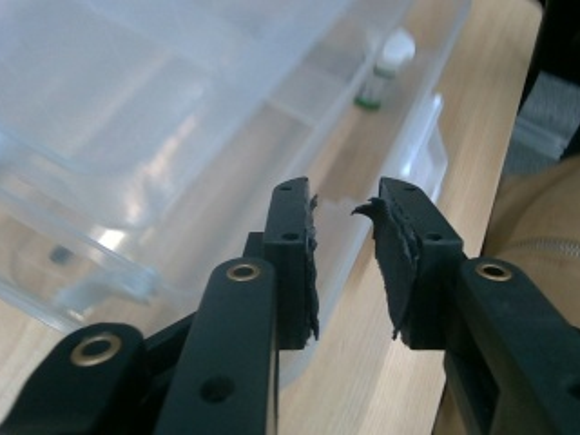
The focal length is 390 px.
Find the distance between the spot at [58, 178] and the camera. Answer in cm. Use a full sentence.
The spot at [58, 178] is at a depth of 27.4 centimetres.
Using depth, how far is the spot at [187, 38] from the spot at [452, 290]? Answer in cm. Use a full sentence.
In the real scene, the spot at [187, 38] and the spot at [452, 290] are separated by 34.6 centimetres, point to point.
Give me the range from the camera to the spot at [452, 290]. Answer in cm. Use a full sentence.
The spot at [452, 290] lies at roughly 7.5 centimetres from the camera.
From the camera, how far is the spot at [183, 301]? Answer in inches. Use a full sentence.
The distance from the camera to the spot at [183, 301] is 9.7 inches.
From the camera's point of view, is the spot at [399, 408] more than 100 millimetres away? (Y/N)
Y.
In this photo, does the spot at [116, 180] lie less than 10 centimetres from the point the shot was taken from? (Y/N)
N.
